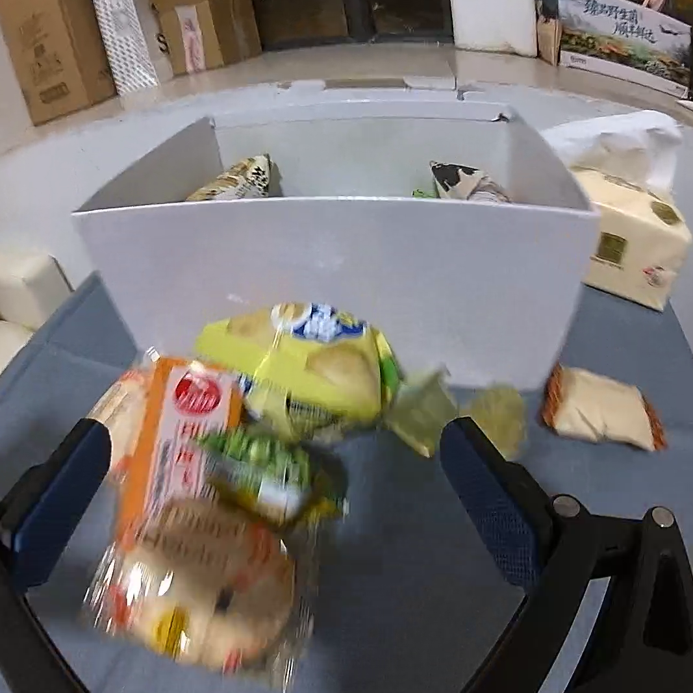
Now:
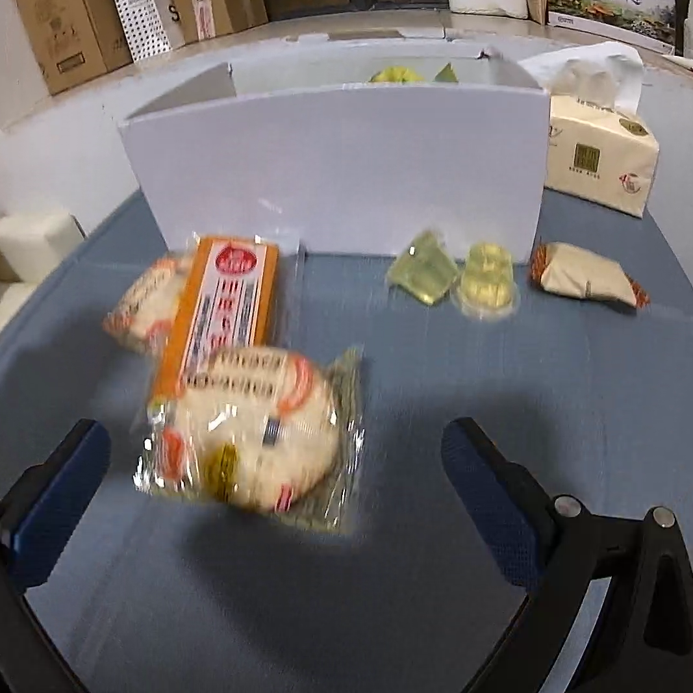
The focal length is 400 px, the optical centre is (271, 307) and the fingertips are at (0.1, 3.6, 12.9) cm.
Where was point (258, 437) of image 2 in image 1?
[209, 603]
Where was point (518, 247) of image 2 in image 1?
[531, 374]
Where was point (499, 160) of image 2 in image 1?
[523, 286]
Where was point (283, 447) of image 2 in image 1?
[234, 615]
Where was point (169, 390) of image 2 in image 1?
[121, 540]
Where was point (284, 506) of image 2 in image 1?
[233, 667]
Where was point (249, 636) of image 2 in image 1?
out of view
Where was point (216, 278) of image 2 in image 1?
[175, 418]
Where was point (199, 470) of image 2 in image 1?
[148, 628]
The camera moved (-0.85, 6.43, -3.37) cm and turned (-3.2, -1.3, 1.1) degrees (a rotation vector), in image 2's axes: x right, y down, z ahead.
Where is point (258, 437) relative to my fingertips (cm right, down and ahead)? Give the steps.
Match in image 1: (209, 603)
Lens distortion: too large to triangulate
Depth by eye ~ 16.1 cm
Right of the camera ~ -0.5 cm
Down from the camera ~ 5.4 cm
From the fingertips = (right, down, depth) - fingertips = (-0.5, 5.4, 16.1) - (0.1, 3.6, 12.9) = (-0.6, 1.8, 3.2) cm
Would closing now pinch that exact spot? no
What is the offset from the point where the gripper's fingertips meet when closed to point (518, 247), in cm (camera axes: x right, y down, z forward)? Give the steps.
Match in image 1: (531, 374)
Lens distortion: too large to triangulate
Depth by eye ~ 22.4 cm
Right of the camera ~ 16.2 cm
Down from the camera ~ -4.0 cm
From the fingertips = (right, down, depth) - fingertips = (16.2, -4.0, 22.4) - (0.1, 3.6, 12.9) = (16.1, -7.6, 9.5) cm
Would closing now pinch that exact spot? no
